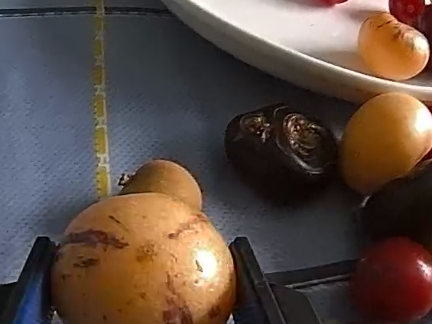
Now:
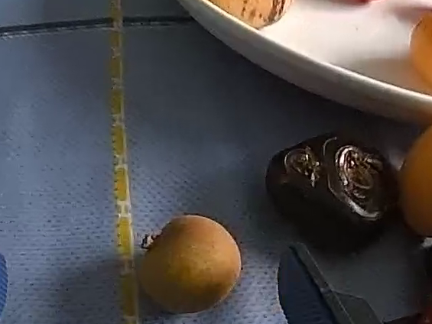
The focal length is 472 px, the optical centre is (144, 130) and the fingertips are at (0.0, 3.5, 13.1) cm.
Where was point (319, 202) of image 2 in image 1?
[268, 156]
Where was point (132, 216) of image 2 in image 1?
[110, 166]
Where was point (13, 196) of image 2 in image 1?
[7, 148]
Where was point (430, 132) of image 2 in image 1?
[366, 105]
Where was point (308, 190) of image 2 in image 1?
[259, 145]
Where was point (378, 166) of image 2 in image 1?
[321, 131]
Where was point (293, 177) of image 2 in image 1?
[247, 135]
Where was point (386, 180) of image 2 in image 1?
[328, 144]
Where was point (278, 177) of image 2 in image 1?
[234, 135]
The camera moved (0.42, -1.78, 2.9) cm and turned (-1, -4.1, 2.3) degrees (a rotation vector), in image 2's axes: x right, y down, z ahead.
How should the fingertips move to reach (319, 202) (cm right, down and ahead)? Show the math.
Same point in image 1: (268, 156)
Lens distortion: significant, but it mostly cancels in the depth
Without the rotation = (268, 156) rotated by (1, 4.1, -2.3) degrees = (306, 142)
Disparity in y = 142 - 202 = -60 px
Pixels from centre = 142 - 130 = 12 px
Depth = (focal length × move down - pixels from centre × move ahead) / disparity = (472 × (-1.78) - 12 × 2.9) / (-60) = (-840.16 - 34.8) / (-60) = -874.96 / (-60) = 14.6 cm
Right of the camera ≈ 5.8 cm
Down from the camera ≈ 2.4 cm
Offset = (right, down, depth) - fingertips = (5.8, 2.4, 14.6) - (0.0, 3.5, 13.1) = (5.8, -1.1, 1.5) cm
Would closing now pinch that exact spot? no
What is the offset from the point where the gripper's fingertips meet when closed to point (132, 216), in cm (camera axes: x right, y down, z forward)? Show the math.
Same point in image 1: (110, 166)
Lens distortion: small
Without the rotation = (110, 166) rotated by (1, 4.1, -2.3) degrees = (145, 158)
Disparity in y = 158 - 216 = -58 px
Pixels from centre = 158 - 130 = 28 px
Depth = (focal length × move down - pixels from centre × move ahead) / disparity = (472 × (-1.78) - 28 × 2.9) / (-58) = (-840.16 - 81.2) / (-58) = -921.36 / (-58) = 15.9 cm
Right of the camera = (x - centre x) × depth / focal length = (132 - 144) × 15.9 / 472 = -0.4 cm
Down from the camera = (y - centre y) × depth / focal length = (216 - 130) × 15.9 / 472 = 2.9 cm
Offset = (right, down, depth) - fingertips = (-0.4, 2.9, 15.9) - (0.0, 3.5, 13.1) = (-0.4, -0.6, 2.8) cm
Would closing now pinch that exact spot? no
